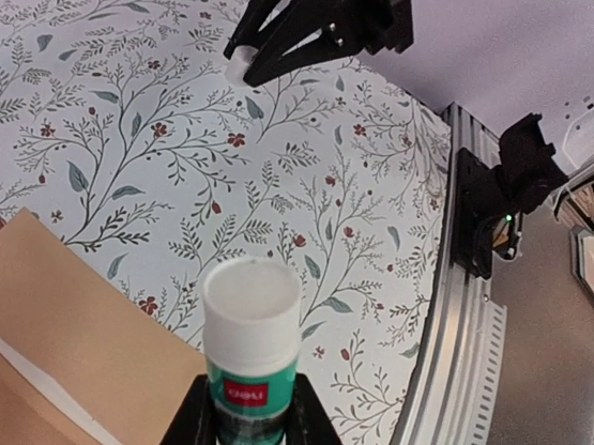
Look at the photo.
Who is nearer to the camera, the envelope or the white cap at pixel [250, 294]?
The white cap
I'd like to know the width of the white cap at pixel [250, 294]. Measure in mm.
16 mm
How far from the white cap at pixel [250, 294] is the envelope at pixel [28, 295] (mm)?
241 mm
